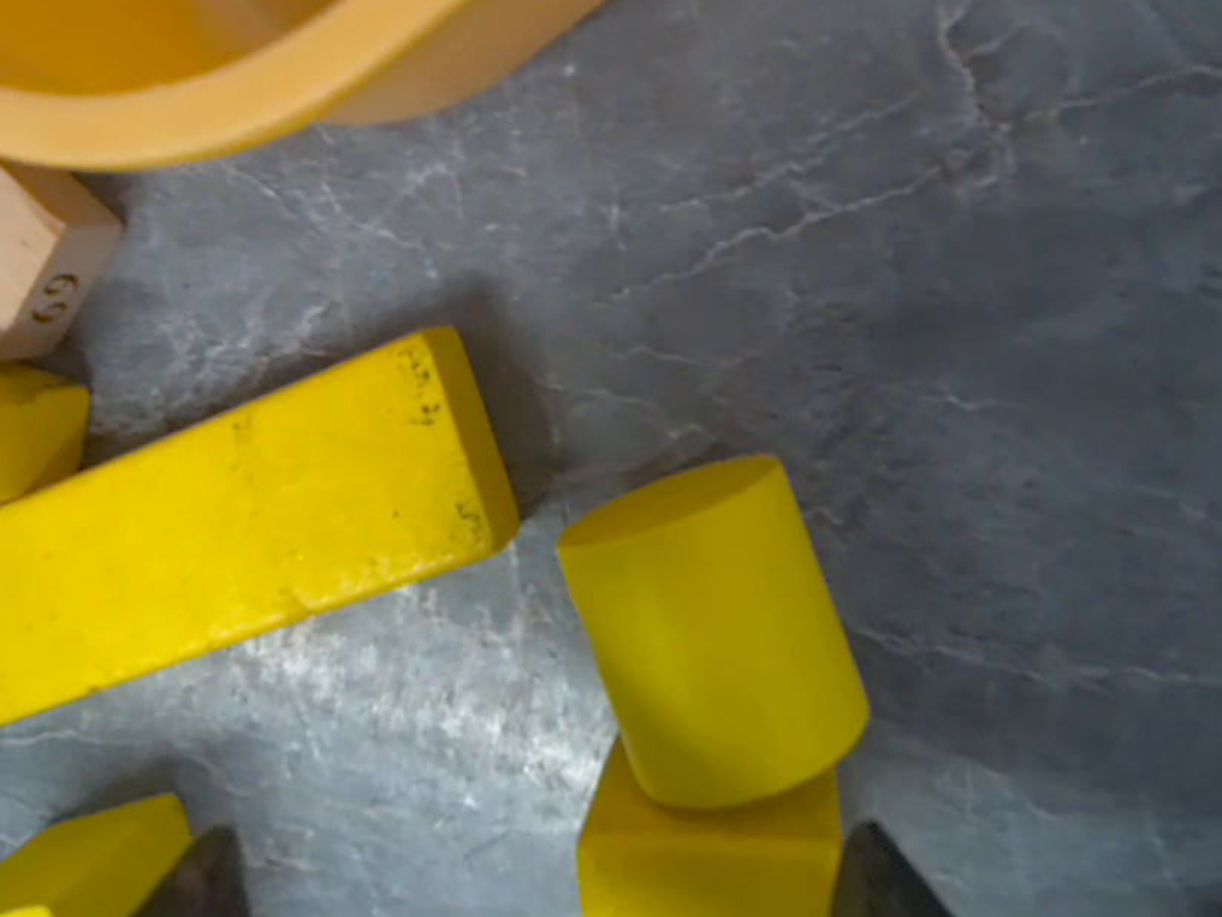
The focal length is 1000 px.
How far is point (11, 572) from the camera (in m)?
0.15
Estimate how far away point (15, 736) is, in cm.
17.0
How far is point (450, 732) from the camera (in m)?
0.15
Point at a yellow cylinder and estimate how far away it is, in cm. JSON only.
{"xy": [734, 686], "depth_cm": 11.2}
